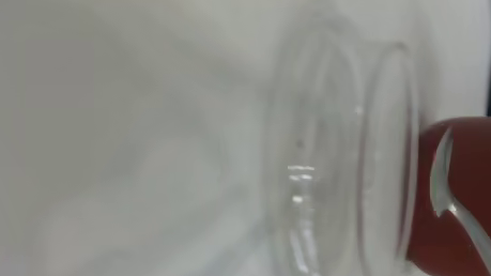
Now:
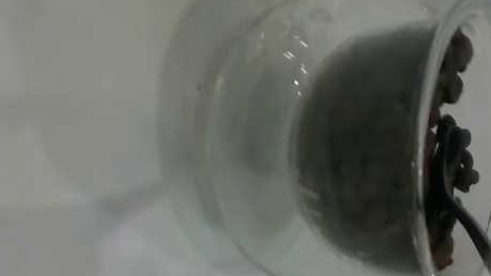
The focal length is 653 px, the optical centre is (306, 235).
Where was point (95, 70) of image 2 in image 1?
out of view
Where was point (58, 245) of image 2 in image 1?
out of view
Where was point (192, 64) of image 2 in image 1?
out of view
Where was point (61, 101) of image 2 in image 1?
out of view
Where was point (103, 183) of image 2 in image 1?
out of view
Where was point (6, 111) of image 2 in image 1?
out of view
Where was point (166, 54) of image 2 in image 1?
out of view
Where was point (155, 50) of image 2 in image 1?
out of view
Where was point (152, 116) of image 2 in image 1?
out of view
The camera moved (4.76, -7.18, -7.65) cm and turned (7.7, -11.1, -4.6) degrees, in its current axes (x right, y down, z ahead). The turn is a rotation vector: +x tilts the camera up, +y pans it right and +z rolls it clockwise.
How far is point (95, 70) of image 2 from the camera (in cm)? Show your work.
Match in image 1: out of view, so can't triangulate
Estimated depth ≈ 17.7 cm
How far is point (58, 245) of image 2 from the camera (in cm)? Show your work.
Match in image 1: out of view, so can't triangulate
Estimated depth ≈ 17.2 cm
